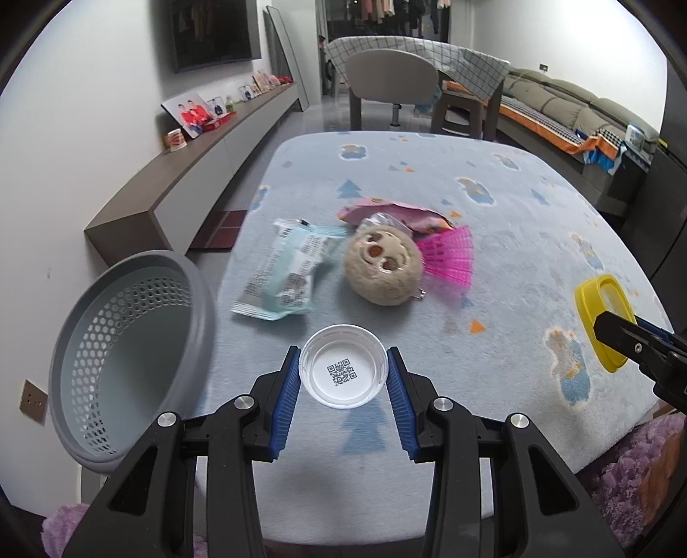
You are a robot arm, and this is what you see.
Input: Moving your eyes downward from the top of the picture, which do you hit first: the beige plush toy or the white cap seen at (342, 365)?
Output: the beige plush toy
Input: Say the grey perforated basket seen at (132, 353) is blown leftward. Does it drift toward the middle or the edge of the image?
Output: the edge
